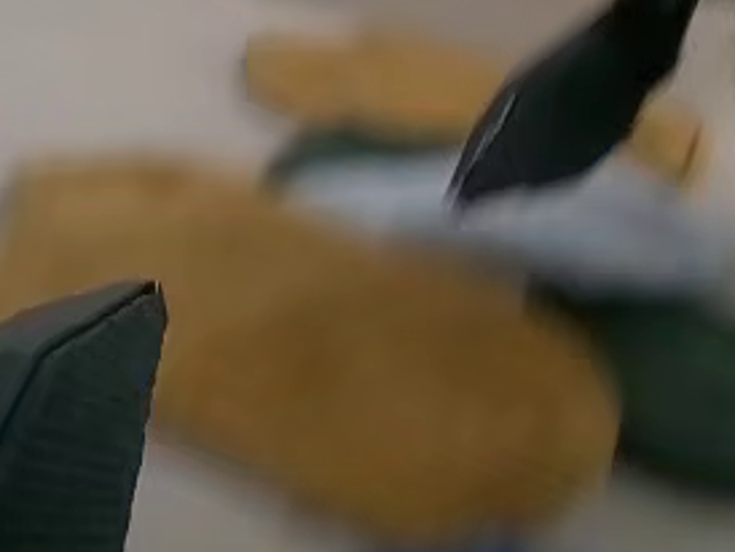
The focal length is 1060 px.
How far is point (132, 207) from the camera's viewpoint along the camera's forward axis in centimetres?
29.8

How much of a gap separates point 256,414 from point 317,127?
0.171 metres

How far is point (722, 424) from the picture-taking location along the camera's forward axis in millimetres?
245

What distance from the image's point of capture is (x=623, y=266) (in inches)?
10.90

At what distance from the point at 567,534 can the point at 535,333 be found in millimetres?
51

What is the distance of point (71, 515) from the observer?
7.7 centimetres

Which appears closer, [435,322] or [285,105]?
[435,322]

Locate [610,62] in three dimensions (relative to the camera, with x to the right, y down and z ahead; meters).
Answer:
(0.054, -0.047, 0.227)

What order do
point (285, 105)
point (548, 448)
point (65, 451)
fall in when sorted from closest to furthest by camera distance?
point (65, 451) < point (548, 448) < point (285, 105)

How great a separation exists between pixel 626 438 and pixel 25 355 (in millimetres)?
187

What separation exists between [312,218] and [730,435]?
122mm

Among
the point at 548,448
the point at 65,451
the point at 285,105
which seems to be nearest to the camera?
the point at 65,451

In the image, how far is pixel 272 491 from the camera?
0.221 metres

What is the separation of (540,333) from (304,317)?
0.057m

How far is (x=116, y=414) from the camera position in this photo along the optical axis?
89 millimetres

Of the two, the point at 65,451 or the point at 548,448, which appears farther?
the point at 548,448

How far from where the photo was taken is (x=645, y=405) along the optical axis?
0.811 feet

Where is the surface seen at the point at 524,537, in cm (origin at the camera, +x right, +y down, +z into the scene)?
(3.3, 5.5, 22.1)

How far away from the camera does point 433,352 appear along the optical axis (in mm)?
245

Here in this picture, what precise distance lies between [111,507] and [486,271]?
0.637ft

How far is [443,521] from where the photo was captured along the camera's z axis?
21.5 centimetres

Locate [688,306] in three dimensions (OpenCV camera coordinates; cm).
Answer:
(8.7, 0.9, 27.9)
